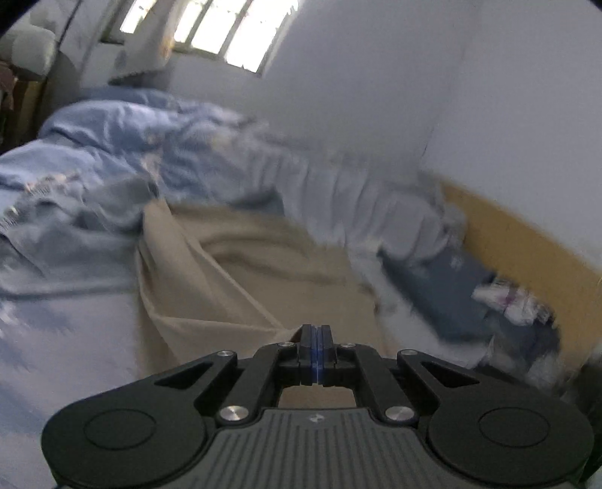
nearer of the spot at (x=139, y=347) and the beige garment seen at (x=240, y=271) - The spot at (x=139, y=347).
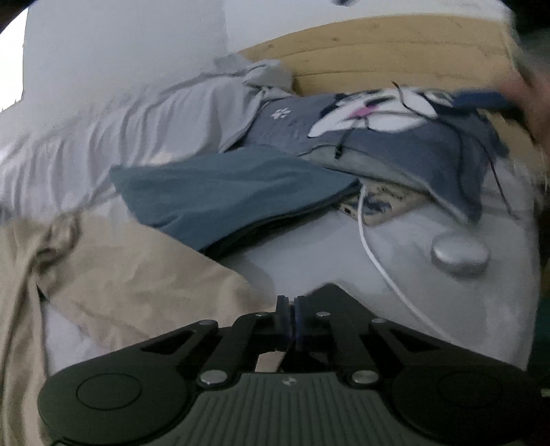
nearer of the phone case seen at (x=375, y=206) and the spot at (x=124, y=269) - The spot at (x=124, y=269).
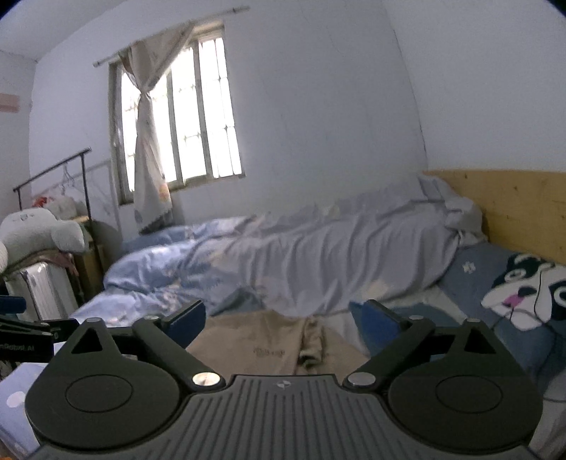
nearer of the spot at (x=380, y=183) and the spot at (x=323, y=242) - The spot at (x=323, y=242).
